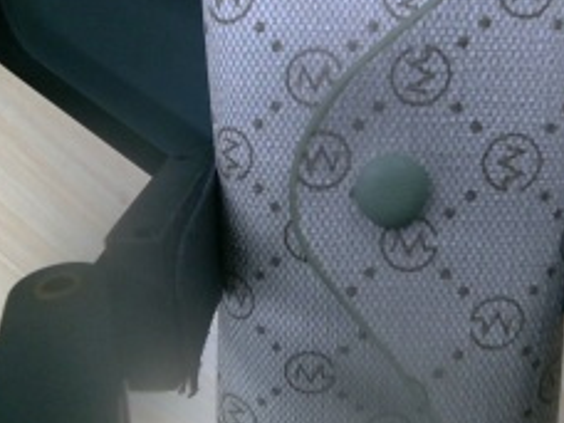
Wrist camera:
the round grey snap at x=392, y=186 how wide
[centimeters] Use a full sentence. To fit around the round grey snap at x=392, y=186, the fingers should spread 1.0 centimeters.
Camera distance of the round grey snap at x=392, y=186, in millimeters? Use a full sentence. The z-distance from the camera to the round grey snap at x=392, y=186 is 72 millimeters.
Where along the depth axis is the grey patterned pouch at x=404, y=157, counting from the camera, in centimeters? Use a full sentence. From where the picture was taken, the grey patterned pouch at x=404, y=157 is about 7.2 centimeters away.
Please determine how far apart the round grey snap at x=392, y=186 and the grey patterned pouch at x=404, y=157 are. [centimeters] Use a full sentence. A straight line from the round grey snap at x=392, y=186 to the grey patterned pouch at x=404, y=157 would be 0.4 centimeters long.
